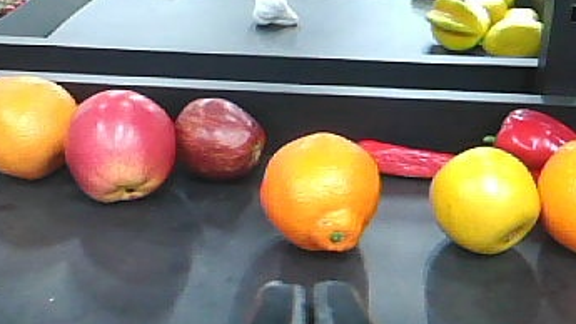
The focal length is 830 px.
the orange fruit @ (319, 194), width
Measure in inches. About 3.5 inches.
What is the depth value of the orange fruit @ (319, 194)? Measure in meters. About 0.606 meters.
